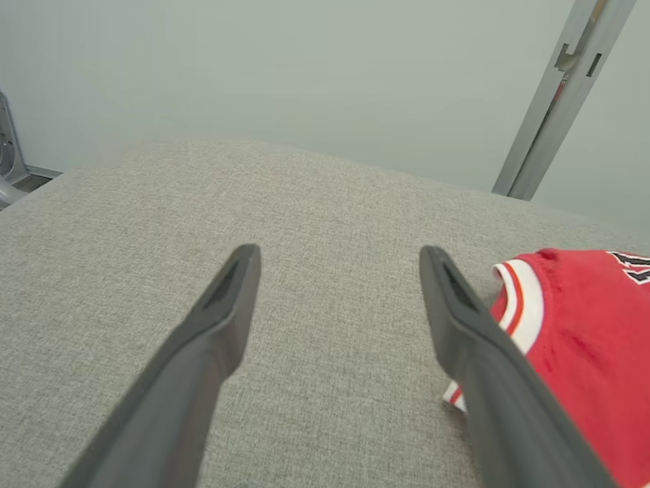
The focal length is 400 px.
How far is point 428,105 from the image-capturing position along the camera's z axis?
0.656 metres

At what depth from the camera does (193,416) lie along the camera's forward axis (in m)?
0.068

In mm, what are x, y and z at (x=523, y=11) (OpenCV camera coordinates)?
(292, -341, 560)

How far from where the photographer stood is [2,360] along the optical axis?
0.629ft

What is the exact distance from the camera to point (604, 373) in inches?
7.24

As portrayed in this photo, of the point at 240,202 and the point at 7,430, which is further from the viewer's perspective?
the point at 240,202

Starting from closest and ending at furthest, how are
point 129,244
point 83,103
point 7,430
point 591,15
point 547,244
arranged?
1. point 7,430
2. point 129,244
3. point 547,244
4. point 591,15
5. point 83,103

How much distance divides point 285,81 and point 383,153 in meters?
0.213

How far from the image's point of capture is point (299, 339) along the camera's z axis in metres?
0.222

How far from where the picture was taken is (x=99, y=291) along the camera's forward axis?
0.232 m

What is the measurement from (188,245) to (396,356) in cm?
15.6

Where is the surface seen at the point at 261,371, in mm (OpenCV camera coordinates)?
(-32, 66, 204)

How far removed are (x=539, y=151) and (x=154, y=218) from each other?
64.5 centimetres

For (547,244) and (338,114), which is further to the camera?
(338,114)

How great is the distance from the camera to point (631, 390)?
0.178 m

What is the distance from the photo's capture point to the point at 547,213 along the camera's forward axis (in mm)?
408

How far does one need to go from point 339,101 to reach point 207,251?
48.9 cm

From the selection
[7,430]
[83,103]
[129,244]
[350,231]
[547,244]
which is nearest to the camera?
[7,430]

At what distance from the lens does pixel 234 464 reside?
0.170 meters

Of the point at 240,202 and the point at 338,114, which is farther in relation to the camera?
the point at 338,114

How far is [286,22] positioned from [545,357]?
61.5 cm

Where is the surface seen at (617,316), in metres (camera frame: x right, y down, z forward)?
(0.151, 0.037, 0.200)

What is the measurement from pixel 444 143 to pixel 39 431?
0.671 m
